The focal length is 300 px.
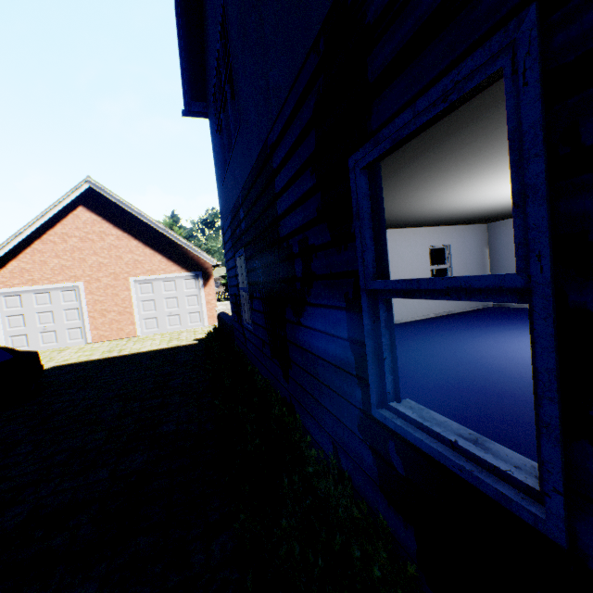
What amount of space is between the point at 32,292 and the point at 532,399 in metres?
18.3

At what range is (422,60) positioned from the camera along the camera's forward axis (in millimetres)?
1209

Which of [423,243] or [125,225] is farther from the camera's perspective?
[125,225]

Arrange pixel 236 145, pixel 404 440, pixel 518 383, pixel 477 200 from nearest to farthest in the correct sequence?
pixel 404 440 < pixel 518 383 < pixel 236 145 < pixel 477 200

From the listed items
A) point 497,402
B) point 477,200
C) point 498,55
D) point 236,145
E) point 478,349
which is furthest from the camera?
point 477,200

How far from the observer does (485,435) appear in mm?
3186

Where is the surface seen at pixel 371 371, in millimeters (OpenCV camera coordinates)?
(461, 461, 1831)

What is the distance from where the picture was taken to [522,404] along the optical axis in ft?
12.3

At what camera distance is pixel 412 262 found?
10.4 metres

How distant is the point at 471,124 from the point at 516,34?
2.54 meters

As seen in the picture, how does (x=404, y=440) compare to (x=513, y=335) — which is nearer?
(x=404, y=440)

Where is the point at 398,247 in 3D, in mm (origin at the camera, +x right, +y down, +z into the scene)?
(3518, -1671, 10188)

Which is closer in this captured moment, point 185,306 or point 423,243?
point 423,243

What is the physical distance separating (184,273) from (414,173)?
1390 cm

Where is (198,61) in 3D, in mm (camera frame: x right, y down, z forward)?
(-2465, -5923, 7477)

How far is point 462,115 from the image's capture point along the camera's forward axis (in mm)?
2742

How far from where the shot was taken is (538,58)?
2.70 feet

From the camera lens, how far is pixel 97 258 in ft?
47.7

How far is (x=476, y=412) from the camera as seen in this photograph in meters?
3.67

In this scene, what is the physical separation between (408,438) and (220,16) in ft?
21.6

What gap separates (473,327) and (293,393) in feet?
22.7

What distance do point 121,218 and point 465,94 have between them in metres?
17.0

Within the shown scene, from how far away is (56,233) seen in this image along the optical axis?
14.0 metres
